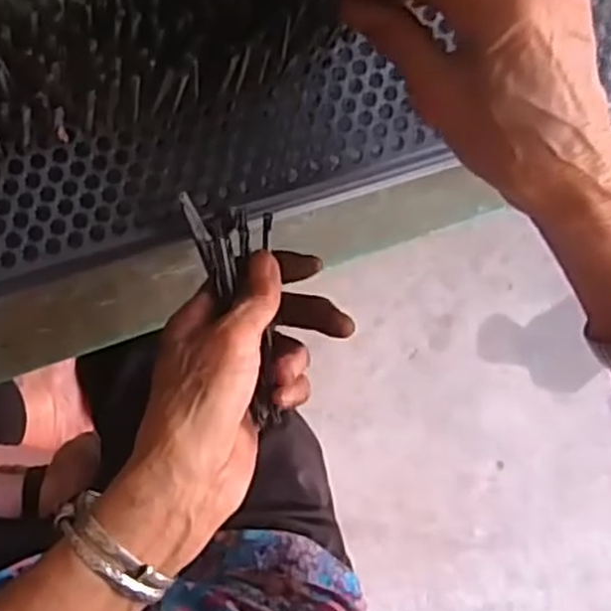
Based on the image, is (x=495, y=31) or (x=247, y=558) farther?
(x=247, y=558)

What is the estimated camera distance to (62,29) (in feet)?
1.08

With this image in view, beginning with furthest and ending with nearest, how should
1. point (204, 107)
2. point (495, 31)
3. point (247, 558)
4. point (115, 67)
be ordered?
1. point (247, 558)
2. point (204, 107)
3. point (115, 67)
4. point (495, 31)

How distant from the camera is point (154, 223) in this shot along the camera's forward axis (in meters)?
0.37

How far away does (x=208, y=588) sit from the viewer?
43.6cm

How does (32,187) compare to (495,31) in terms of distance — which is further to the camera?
(32,187)

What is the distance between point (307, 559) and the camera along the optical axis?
0.49 metres

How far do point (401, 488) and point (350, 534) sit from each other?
10.7 centimetres

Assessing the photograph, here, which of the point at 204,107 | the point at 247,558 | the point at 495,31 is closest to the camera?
the point at 495,31

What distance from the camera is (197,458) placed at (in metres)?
0.30

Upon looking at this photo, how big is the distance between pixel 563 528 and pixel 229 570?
0.87 metres

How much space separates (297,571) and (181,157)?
273 mm

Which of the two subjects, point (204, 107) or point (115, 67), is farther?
point (204, 107)

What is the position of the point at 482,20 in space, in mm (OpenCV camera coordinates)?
(63, -108, 295)

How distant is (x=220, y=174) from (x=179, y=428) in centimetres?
14.4

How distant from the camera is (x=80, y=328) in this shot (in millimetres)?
433

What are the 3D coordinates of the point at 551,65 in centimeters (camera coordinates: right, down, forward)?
(8.8, -9.0, 29.6)

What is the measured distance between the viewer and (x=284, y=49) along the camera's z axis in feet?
1.25

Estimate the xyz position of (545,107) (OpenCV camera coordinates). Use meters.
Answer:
(0.088, -0.076, 0.302)

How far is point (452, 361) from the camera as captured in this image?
1167 mm

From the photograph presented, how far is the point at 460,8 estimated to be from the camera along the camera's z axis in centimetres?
29.8

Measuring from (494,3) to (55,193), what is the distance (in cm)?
21.3

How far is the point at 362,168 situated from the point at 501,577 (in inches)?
37.43
